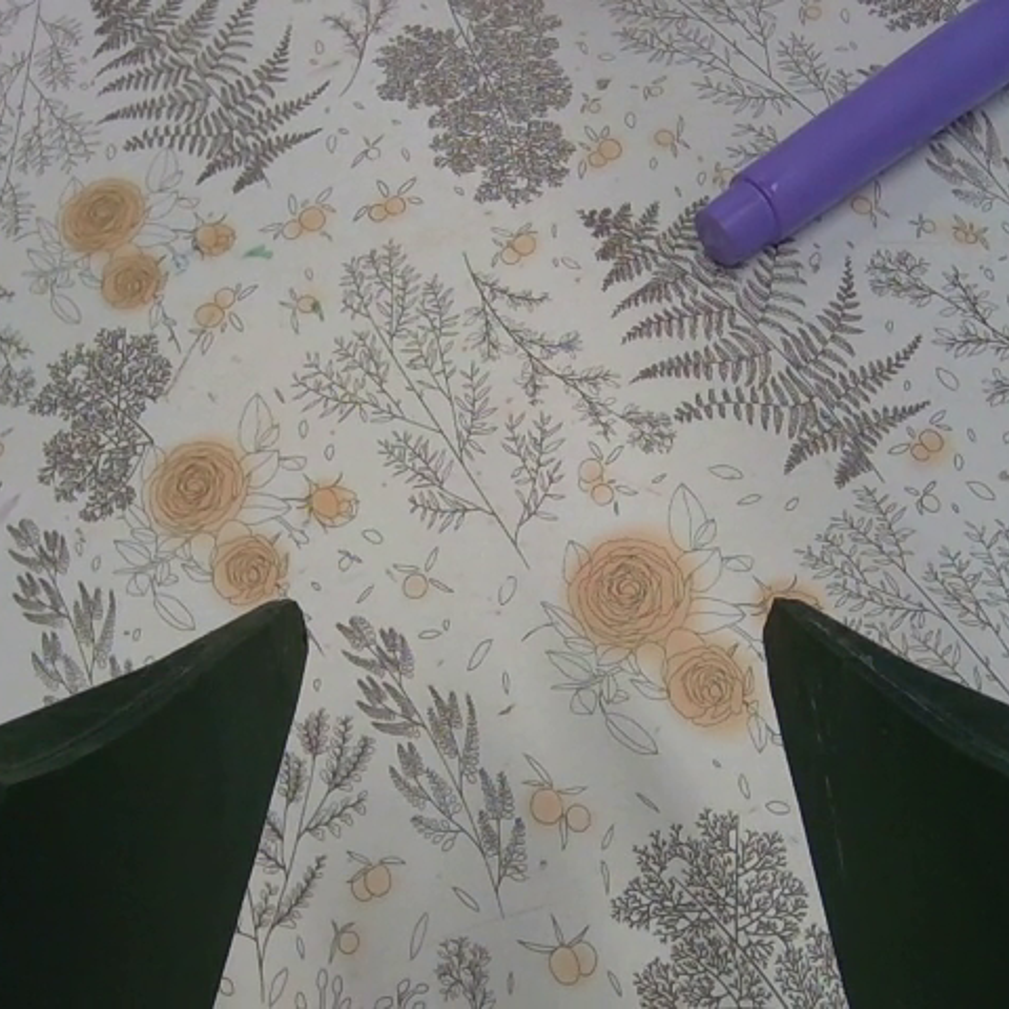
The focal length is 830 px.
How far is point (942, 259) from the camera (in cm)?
32.4
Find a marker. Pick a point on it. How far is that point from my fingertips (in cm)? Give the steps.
Where the fingertips would meet: at (533, 620), depth: about 14.9 cm
Marker: at (995, 40), depth: about 31.6 cm
Forward = object depth - fingertip depth = 31.6 - 14.9 = 16.7 cm
Right of the fingertips: about 17.7 cm
Down from the fingertips: about -20.2 cm
Straight-line distance = sqrt(forward^2 + right^2 + down^2) = sqrt(16.7^2 + 17.7^2 + (-20.2)^2) = 31.6 cm
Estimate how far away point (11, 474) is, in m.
0.329
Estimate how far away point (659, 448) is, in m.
0.308
